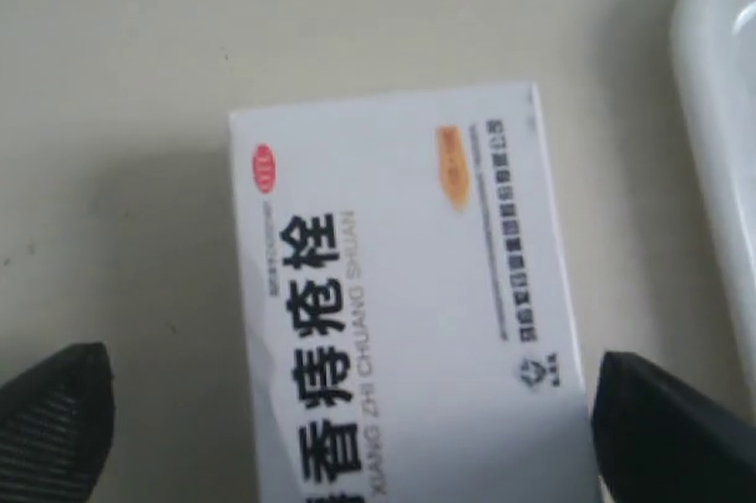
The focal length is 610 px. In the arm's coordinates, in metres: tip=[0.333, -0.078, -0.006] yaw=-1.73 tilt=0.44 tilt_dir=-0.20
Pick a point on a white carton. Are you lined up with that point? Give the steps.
White carton: at (409, 331)
Spot straight below the gripper: (363, 392)
Offset right in the picture: about 0.006 m
Offset up in the picture: about 0.013 m
Picture right, in the arm's axes = (cos(yaw), sin(yaw)) = (cos(-1.73), sin(-1.73)) = (-0.159, -0.987)
Picture up, in the arm's axes = (-sin(yaw), cos(yaw)) = (0.987, -0.159)
Move = offset right * picture right + offset up * picture up = 0.006 * (-0.159, -0.987) + 0.013 * (0.987, -0.159) = (0.012, -0.008) m
Goal = tip + move = (0.333, -0.078) + (0.012, -0.008) = (0.345, -0.086) m
Distance to move = sqrt(0.012^2 + (-0.008)^2) = 0.014 m
Lined up (within 0.02 m)? 0.014 < 0.02, so yes
